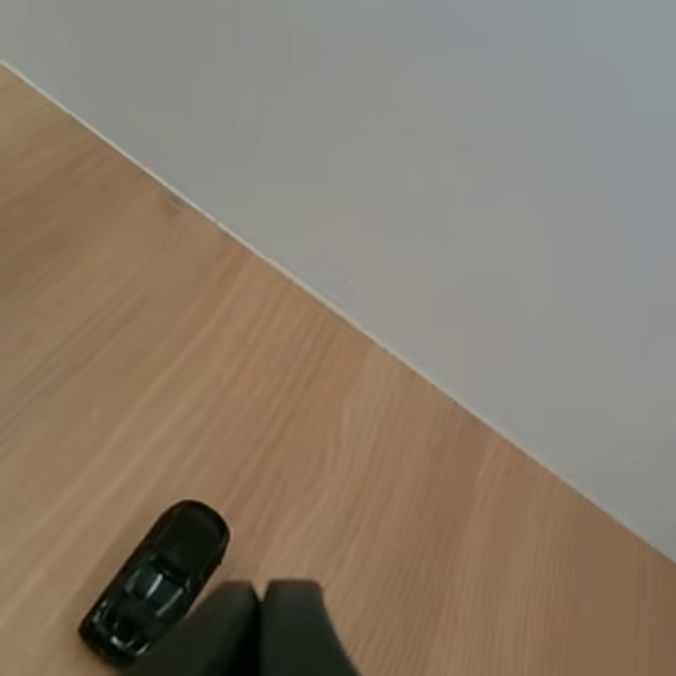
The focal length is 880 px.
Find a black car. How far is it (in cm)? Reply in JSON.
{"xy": [177, 557], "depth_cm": 30.6}
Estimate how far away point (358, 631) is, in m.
0.354
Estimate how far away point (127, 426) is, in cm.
35.3
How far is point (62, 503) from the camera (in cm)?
31.6
